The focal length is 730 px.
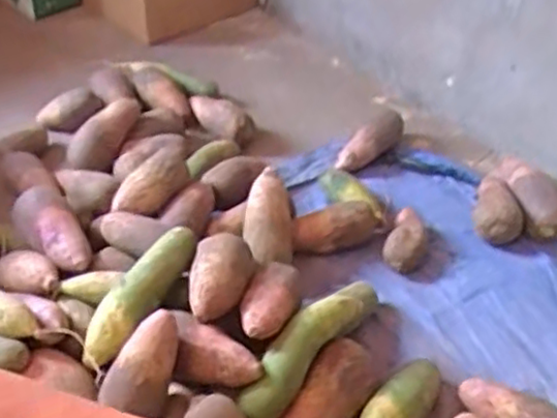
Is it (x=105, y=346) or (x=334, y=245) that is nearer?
(x=105, y=346)

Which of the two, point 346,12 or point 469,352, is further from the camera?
point 346,12

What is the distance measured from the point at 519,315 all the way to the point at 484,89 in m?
0.447

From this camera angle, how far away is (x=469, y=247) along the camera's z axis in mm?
1167

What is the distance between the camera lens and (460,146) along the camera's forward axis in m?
1.366

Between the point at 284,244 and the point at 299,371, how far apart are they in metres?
0.263

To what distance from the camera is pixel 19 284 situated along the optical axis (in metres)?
0.971

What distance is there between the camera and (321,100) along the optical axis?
1.539 metres

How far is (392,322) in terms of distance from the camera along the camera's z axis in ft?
3.503

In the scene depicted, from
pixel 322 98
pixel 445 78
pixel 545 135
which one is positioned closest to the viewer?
pixel 545 135

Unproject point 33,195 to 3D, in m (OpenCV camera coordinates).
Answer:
(-0.346, -0.020, 1.013)

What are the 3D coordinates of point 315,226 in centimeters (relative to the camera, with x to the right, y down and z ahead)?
(5.7, 2.6, 111.2)

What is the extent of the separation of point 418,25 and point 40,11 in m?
0.847

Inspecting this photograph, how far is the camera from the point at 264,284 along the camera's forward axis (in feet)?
2.989

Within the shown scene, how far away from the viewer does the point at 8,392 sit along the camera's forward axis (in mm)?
356

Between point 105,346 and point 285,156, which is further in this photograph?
point 285,156

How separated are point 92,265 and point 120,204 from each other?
0.340 ft

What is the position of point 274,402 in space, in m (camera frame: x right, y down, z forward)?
(-0.005, 0.225, 0.843)

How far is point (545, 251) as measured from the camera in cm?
114.5

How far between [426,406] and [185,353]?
29.7cm

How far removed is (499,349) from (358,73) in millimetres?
731

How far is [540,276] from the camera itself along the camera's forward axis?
111.1 cm

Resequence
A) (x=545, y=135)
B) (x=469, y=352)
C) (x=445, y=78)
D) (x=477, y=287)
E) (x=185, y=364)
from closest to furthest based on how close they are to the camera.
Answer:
(x=185, y=364), (x=469, y=352), (x=477, y=287), (x=545, y=135), (x=445, y=78)
